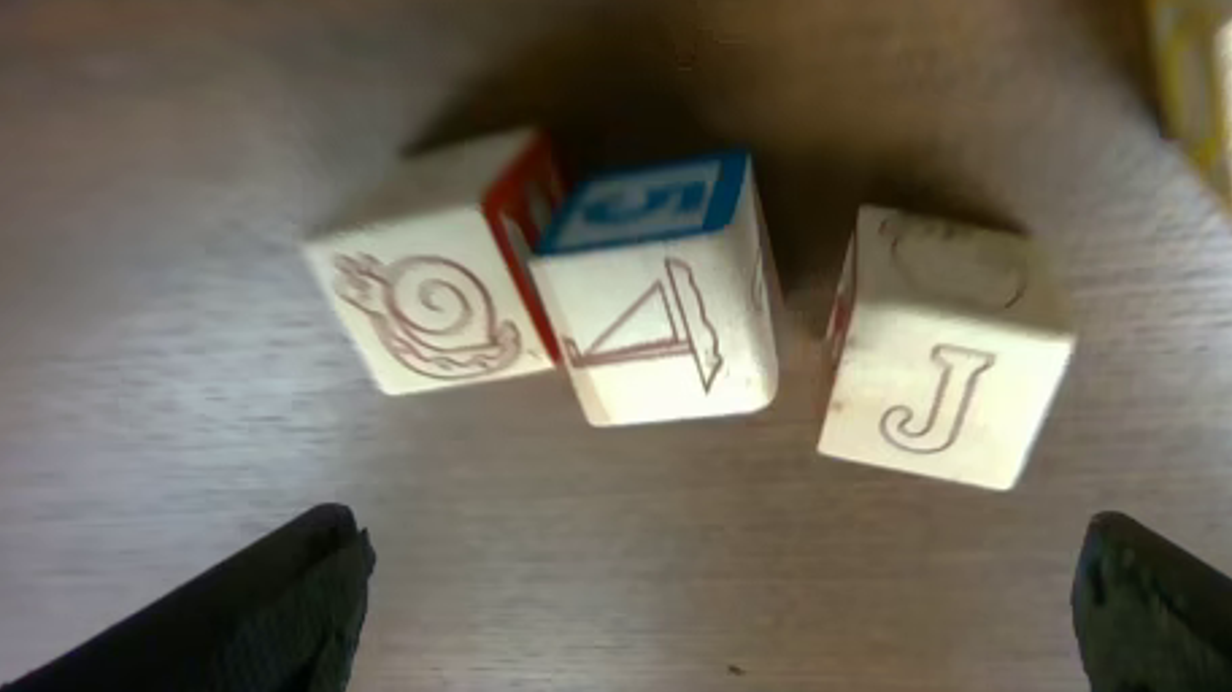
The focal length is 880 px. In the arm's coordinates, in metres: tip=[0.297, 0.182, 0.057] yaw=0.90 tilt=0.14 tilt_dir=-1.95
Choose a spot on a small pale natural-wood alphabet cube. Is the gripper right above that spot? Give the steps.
Small pale natural-wood alphabet cube: pixel (949, 339)
Spot straight below the gripper: (750, 363)
Gap right in the image: about 0.027 m
Gap up in the image: about 0.008 m
Image right, in the arm's axes = (cos(yaw), sin(yaw)) = (cos(0.90), sin(0.90)) = (0.622, 0.783)
Image up, in the arm's axes = (-sin(yaw), cos(yaw)) = (-0.783, 0.622)
Move = gap right * image right + gap up * image up = 0.027 * (0.622, 0.783) + 0.008 * (-0.783, 0.622) = (0.011, 0.026) m
Target = tip + move = (0.297, 0.182) + (0.011, 0.026) = (0.308, 0.208) m
Distance to move = sqrt(0.011^2 + 0.026^2) = 0.028 m
Lined up (within 0.02 m)? 0.028 >= 0.02, so no
